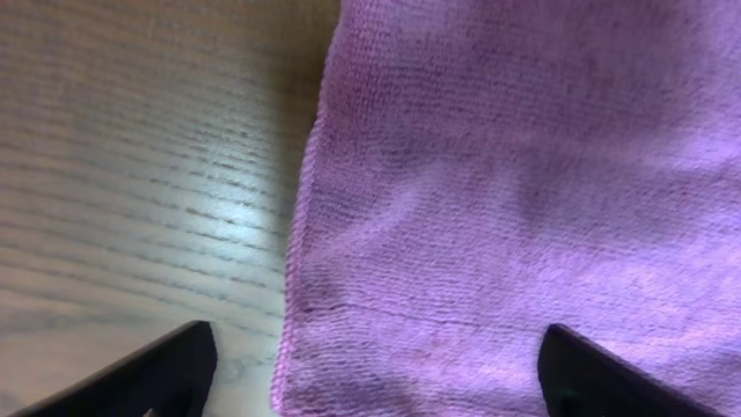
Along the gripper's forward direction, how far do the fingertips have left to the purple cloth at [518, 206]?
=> 4.1 cm
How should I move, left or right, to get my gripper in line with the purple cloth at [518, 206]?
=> right
